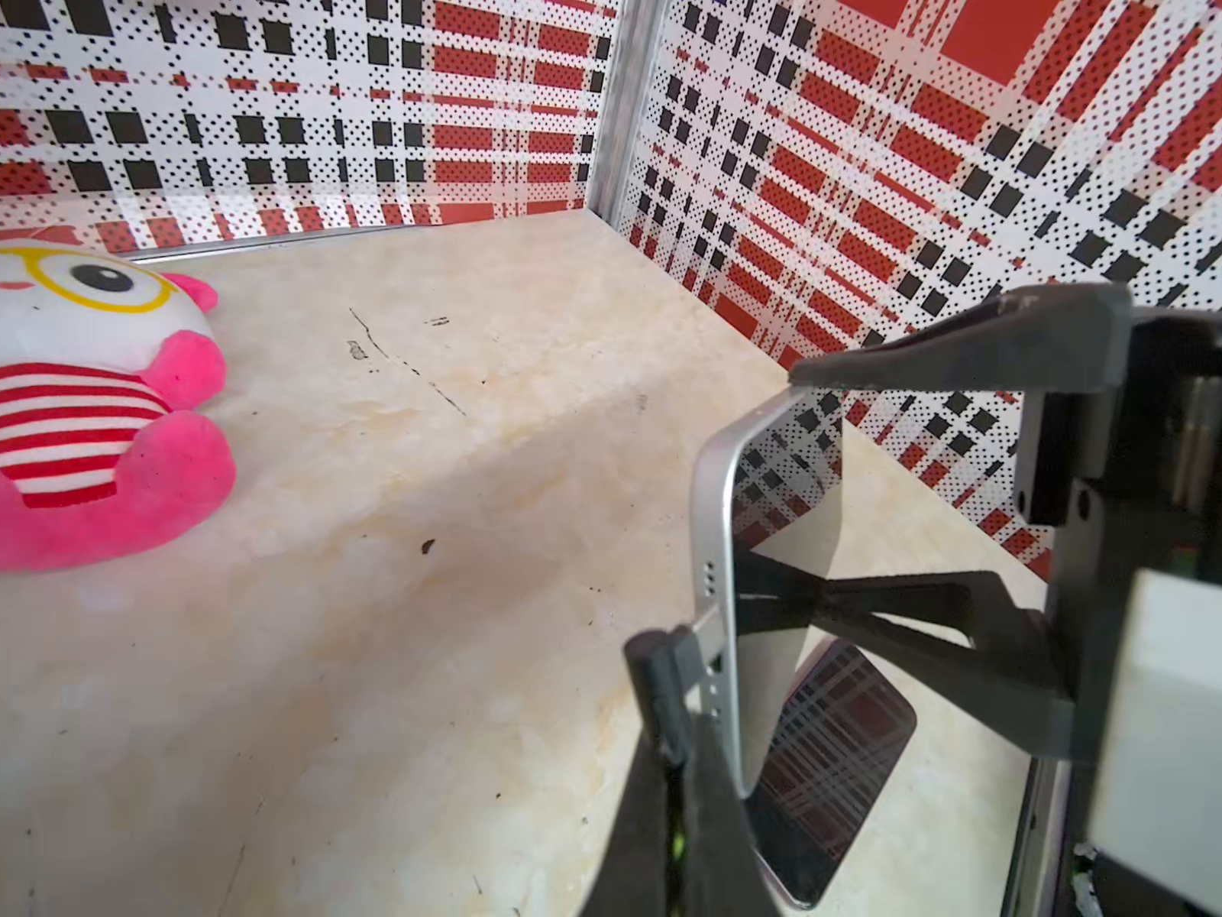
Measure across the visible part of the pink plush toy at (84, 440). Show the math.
True size ≈ 16.1 cm
Edge pixels: (84, 250), (84, 563)
Apparent size = 563 - 250 = 313 px
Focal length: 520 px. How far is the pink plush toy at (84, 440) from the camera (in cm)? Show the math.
Depth = focal length * true size / apparent size = 520 * 16.1 / 313 = 26.7 cm
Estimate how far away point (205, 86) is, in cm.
40.9
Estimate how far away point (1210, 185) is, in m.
0.387
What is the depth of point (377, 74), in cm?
48.4
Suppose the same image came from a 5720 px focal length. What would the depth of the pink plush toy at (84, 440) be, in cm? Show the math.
Depth = focal length * true size / apparent size = 5720 * 16.1 / 313 = 294.2 cm
